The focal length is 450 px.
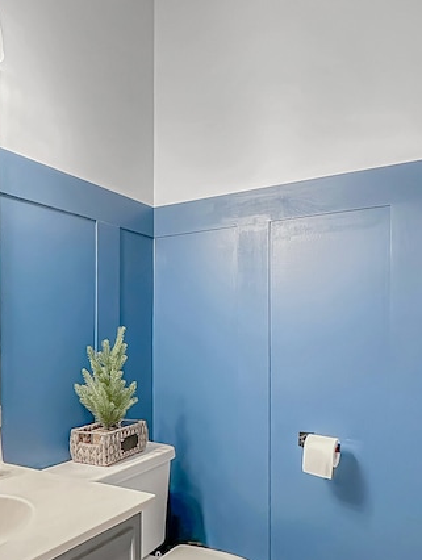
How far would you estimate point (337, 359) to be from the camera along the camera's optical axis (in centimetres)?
170

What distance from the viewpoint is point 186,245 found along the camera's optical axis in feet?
6.84

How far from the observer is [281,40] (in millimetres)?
1995

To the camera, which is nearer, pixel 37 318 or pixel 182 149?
pixel 37 318

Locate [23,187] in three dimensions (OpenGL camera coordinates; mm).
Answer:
(-622, 287, -1550)

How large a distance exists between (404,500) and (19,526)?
1293 mm

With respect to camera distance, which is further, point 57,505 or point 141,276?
point 141,276

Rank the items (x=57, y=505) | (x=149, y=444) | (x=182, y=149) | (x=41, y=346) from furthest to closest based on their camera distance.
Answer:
1. (x=182, y=149)
2. (x=149, y=444)
3. (x=41, y=346)
4. (x=57, y=505)

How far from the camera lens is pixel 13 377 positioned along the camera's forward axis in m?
1.44

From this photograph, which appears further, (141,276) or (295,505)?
(141,276)

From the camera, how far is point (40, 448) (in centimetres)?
148

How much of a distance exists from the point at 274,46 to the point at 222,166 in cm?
48

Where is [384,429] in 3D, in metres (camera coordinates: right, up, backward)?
(0.63, -0.55, -1.59)

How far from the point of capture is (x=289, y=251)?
1.85 meters

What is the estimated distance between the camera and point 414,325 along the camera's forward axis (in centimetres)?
160

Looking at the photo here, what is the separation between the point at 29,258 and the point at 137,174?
29.0 inches

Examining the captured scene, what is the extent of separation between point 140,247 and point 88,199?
1.15 ft

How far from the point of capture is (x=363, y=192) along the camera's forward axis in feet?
5.73

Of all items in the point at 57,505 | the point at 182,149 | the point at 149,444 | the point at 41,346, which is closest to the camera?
the point at 57,505

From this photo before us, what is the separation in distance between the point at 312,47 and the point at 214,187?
62 cm

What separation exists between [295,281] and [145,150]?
0.93 m

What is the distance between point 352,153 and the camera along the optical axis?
5.92 feet

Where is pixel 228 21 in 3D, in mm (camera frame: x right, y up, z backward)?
(65, 1046, -2123)
